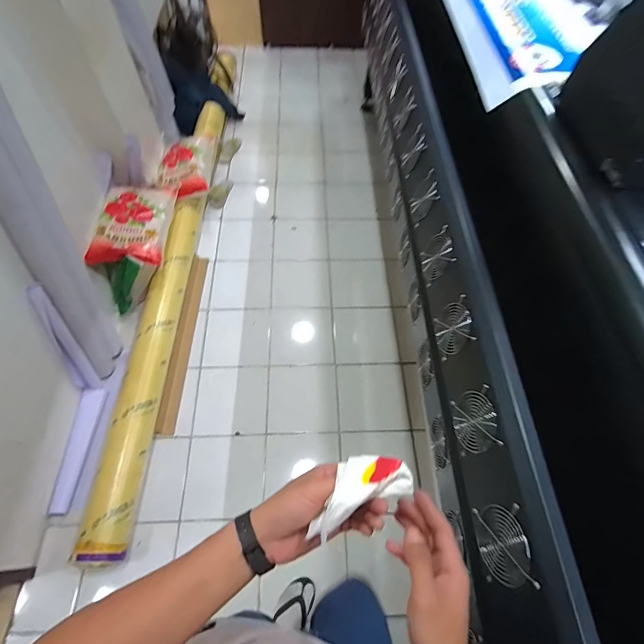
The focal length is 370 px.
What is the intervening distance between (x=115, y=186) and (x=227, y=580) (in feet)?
6.419

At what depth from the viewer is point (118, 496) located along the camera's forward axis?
4.150ft

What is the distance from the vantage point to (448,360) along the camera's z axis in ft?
2.700

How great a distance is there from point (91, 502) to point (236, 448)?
1.690 feet

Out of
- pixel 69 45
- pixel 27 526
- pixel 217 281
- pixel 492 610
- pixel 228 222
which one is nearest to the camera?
pixel 492 610

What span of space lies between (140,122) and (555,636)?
7.885 ft

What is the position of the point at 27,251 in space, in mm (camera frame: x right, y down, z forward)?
(-1044, -251, 1296)

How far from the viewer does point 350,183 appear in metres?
2.262

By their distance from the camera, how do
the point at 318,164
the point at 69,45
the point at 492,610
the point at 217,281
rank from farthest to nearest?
the point at 318,164 → the point at 217,281 → the point at 69,45 → the point at 492,610

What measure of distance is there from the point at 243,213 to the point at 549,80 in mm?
1691

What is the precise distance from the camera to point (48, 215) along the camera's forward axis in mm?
1389

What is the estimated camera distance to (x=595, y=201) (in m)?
0.735

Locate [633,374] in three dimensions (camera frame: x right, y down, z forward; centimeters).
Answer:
(51.1, 8.5, 59.9)

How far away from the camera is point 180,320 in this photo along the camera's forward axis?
1.707 meters

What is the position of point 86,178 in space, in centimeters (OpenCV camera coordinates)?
(-108.8, -66.3, 168.9)

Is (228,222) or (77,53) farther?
(228,222)

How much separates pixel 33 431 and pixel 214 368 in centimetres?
67.1

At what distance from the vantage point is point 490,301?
756 millimetres

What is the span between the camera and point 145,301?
176.3 centimetres

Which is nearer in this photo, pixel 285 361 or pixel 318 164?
pixel 285 361

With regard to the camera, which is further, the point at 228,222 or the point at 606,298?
the point at 228,222

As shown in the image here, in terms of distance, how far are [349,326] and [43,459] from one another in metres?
1.308

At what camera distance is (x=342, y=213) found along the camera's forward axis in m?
2.308
